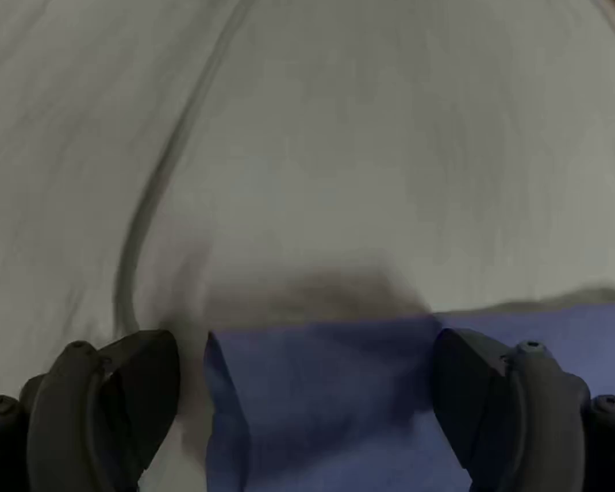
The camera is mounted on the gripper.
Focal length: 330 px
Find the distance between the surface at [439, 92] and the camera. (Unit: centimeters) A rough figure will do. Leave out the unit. 12
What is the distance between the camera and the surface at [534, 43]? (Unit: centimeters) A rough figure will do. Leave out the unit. 16
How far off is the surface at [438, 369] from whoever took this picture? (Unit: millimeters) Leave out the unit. 102
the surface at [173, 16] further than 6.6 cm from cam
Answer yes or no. yes
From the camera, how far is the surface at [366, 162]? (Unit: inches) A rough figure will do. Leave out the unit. 4
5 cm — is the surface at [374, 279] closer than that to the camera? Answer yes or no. no
